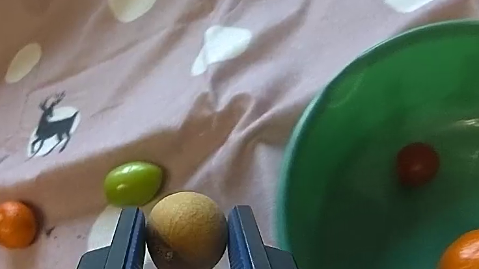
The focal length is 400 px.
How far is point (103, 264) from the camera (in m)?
0.090
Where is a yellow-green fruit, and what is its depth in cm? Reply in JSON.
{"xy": [187, 232], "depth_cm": 10.6}
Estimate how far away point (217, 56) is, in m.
0.328
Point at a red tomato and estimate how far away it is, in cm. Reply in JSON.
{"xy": [418, 160], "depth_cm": 20.7}
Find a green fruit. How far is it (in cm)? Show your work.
Position in the image: (132, 183)
Edges: (103, 185), (161, 182)
Apparent size = √((161 - 103)² + (185 - 182)²) = 58 px
True size ≈ 4.4 cm
Distance from the camera = focal length · true size / apparent size = 400 · 4.4 / 58 = 30.3 cm
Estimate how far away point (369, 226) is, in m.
0.210
